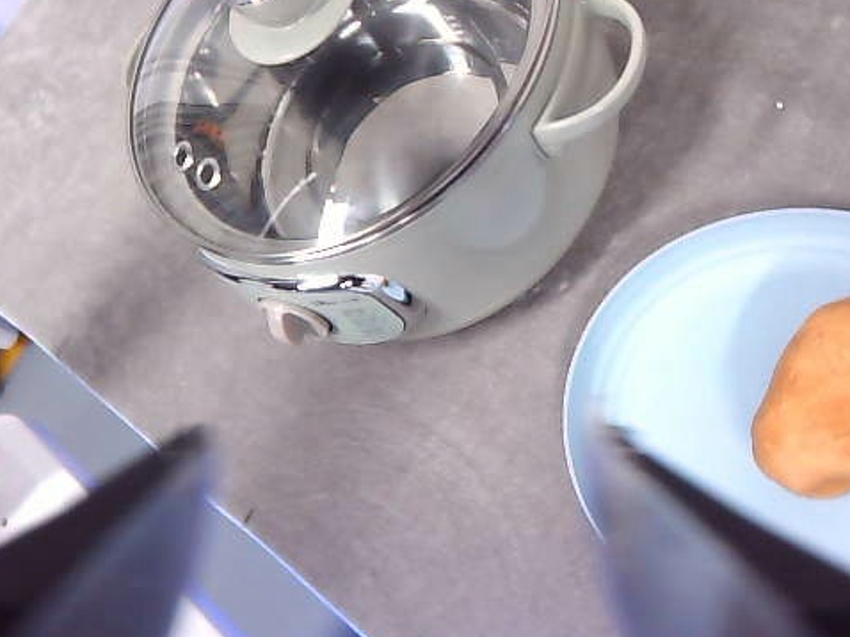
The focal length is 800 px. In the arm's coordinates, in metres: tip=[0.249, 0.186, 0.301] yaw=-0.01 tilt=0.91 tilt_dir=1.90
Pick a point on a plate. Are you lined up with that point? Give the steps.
Plate: at (674, 378)
Spot straight below the gripper: (645, 608)
Error right in the image ≈ 0.029 m
Error up in the image ≈ 0.104 m
Image right, in the arm's axes = (cos(yaw), sin(yaw)) = (cos(-0.01), sin(-0.01)) = (1.000, -0.010)
Image up, in the arm's axes = (-sin(yaw), cos(yaw)) = (0.010, 1.000)
Move = error right × image right + error up × image up = 0.029 × (1.000, -0.010) + 0.104 × (0.010, 1.000) = (0.030, 0.104) m
Goal = tip + move = (0.249, 0.186) + (0.030, 0.104) = (0.279, 0.290) m
Length of the move = √(0.030² + 0.104²) = 0.108 m
Lined up (within 0.02 m)? 0.108 ≥ 0.02, so no
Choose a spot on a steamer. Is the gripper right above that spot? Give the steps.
Steamer: at (408, 201)
Spot straight below the gripper: (645, 608)
Error right in the image ≈ -0.061 m
Error up in the image ≈ 0.151 m
Image right, in the arm's axes = (cos(yaw), sin(yaw)) = (cos(-0.01), sin(-0.01)) = (1.000, -0.010)
Image up, in the arm's axes = (-sin(yaw), cos(yaw)) = (0.010, 1.000)
Move = error right × image right + error up × image up = -0.061 × (1.000, -0.010) + 0.151 × (0.010, 1.000) = (-0.059, 0.152) m
Goal = tip + move = (0.249, 0.186) + (-0.059, 0.152) = (0.190, 0.338) m
Length of the move = √((-0.059)² + 0.152²) = 0.163 m
Lined up (within 0.02 m)? 0.163 ≥ 0.02, so no
